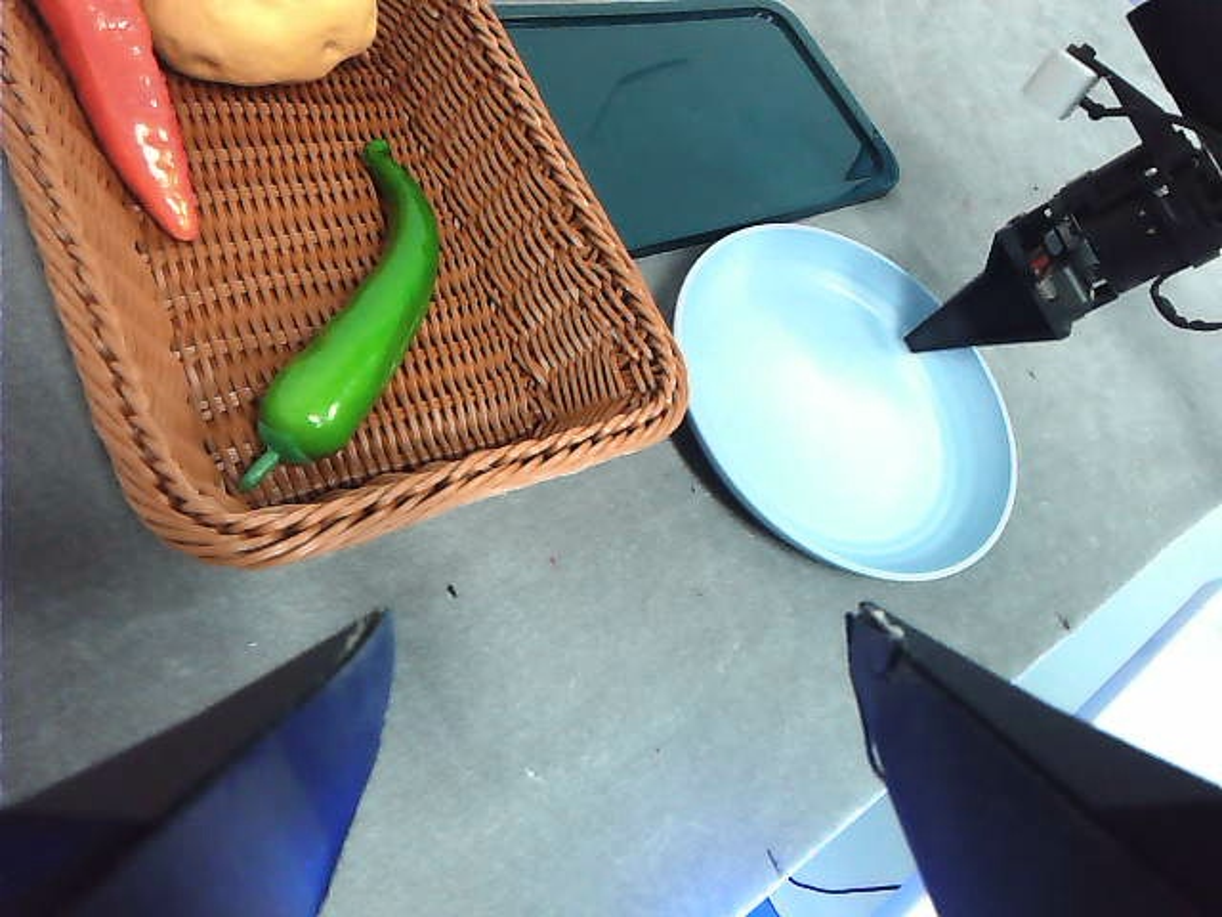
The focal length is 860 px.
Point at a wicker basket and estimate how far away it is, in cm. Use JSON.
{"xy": [541, 373], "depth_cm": 36.5}
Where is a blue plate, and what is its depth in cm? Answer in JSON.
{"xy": [867, 449], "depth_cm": 44.1}
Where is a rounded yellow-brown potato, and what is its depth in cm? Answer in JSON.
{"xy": [249, 42], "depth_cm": 33.5}
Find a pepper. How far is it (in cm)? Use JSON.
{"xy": [316, 402], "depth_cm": 28.7}
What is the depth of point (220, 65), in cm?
34.2
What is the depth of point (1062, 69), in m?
0.399
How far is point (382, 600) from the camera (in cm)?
31.0
